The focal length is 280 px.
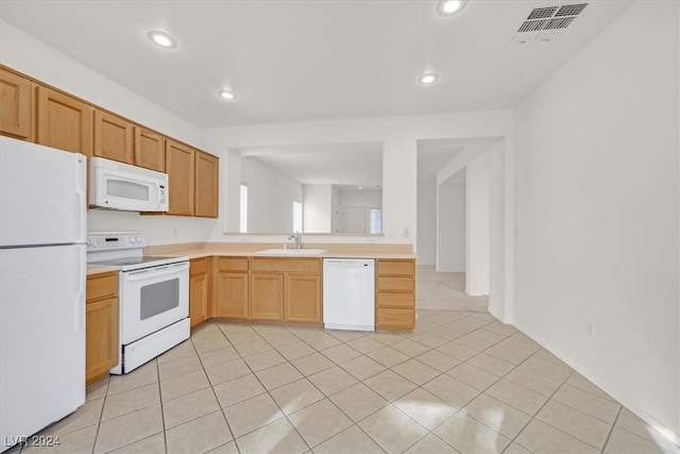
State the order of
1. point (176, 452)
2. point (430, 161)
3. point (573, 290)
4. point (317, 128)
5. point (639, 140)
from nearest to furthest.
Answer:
point (176, 452) < point (639, 140) < point (573, 290) < point (317, 128) < point (430, 161)

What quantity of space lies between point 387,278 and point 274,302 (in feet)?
4.41

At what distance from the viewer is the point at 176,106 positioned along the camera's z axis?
3297 mm

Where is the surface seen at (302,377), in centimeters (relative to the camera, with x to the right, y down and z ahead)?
(-30, 118, 218)

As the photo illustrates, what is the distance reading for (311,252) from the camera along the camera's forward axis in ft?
11.5

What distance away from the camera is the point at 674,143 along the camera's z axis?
156 centimetres

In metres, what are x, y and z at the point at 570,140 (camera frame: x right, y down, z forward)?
(1.98, -0.74, 2.39)

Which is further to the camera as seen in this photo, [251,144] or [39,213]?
[251,144]

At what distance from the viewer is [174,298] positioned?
275 centimetres

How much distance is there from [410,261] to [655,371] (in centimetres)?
183

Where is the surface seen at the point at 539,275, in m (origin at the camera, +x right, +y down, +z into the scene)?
(2.04, 0.50, 2.85)

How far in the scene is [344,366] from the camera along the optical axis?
2363mm

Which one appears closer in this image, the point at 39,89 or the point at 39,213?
the point at 39,213

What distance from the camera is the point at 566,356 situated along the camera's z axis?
244 cm

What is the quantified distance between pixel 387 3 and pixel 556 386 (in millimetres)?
2938

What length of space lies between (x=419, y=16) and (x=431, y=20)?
0.11 meters

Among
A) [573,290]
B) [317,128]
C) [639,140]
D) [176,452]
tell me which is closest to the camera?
[176,452]

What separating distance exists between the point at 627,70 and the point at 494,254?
2.37 metres

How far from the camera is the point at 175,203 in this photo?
3205 millimetres

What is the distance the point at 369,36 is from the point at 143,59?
1910mm

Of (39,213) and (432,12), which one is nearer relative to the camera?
(39,213)

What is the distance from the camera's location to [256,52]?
2.29 meters

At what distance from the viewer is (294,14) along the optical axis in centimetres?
187
